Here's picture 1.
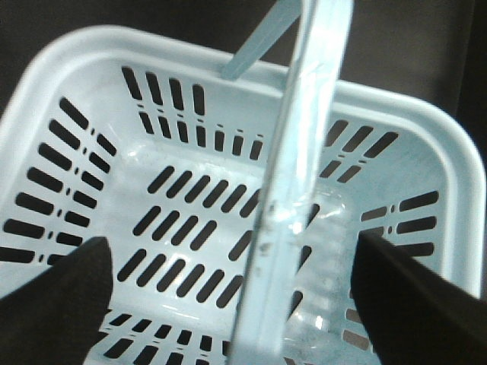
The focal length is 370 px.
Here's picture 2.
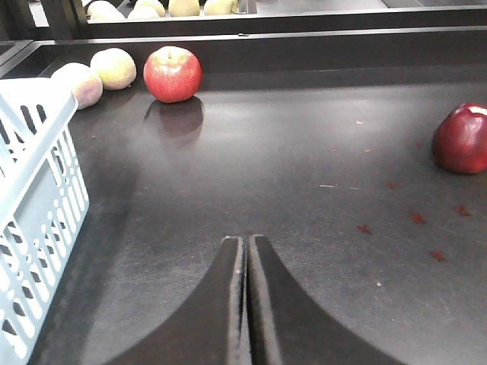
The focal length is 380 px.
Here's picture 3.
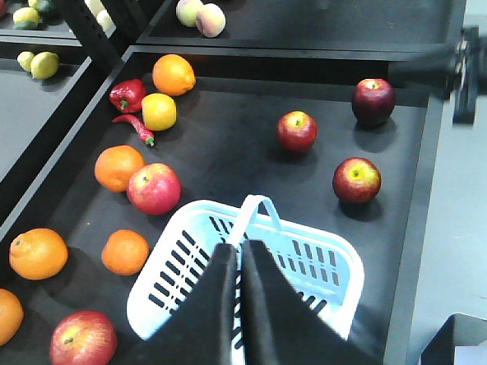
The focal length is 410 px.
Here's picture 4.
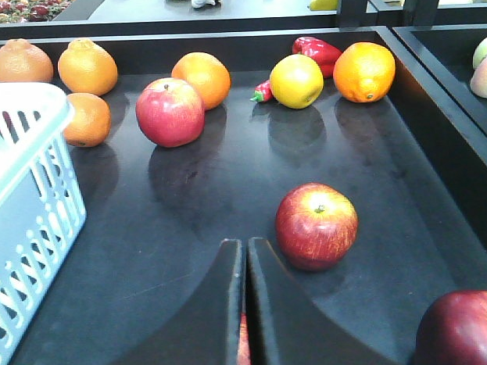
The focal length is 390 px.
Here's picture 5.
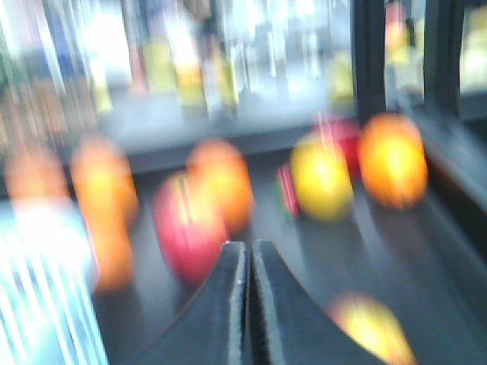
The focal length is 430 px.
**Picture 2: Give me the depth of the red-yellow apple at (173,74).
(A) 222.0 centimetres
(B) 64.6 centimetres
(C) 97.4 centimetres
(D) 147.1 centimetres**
B

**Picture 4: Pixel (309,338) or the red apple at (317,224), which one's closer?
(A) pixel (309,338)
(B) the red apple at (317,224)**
A

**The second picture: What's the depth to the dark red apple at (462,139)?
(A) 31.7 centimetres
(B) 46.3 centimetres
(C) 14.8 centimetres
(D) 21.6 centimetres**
B

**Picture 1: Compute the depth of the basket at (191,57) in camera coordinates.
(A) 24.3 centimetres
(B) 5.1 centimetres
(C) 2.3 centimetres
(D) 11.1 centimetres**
A

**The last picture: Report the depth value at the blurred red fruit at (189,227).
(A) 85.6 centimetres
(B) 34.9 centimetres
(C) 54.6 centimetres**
C

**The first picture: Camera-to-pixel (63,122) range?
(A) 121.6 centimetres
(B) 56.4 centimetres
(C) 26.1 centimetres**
C

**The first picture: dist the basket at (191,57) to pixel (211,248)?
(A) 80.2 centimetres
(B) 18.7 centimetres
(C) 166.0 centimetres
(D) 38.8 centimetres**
B

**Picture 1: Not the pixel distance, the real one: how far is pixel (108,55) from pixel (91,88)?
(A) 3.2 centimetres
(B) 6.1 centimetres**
A

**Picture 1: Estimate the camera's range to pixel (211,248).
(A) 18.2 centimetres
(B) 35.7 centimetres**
B

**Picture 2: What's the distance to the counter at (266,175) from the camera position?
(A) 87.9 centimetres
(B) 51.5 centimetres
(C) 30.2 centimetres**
B

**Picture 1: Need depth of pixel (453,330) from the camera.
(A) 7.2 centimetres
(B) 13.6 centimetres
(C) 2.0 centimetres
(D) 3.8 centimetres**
A

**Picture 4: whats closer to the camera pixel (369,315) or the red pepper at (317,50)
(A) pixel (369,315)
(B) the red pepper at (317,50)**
A

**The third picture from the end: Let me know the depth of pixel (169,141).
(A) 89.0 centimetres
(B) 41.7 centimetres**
A

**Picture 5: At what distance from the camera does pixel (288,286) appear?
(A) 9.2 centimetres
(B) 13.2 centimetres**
A

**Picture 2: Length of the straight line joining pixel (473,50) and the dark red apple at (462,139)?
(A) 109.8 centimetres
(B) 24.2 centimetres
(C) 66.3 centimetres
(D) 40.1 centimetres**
D

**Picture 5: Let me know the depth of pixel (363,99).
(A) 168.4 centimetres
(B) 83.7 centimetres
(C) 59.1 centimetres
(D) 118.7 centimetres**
B

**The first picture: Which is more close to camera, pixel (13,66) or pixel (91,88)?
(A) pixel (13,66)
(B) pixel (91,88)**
B

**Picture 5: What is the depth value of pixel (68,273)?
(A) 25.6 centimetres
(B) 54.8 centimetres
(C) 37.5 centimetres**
C

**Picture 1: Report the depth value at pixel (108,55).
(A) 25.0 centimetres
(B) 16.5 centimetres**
A

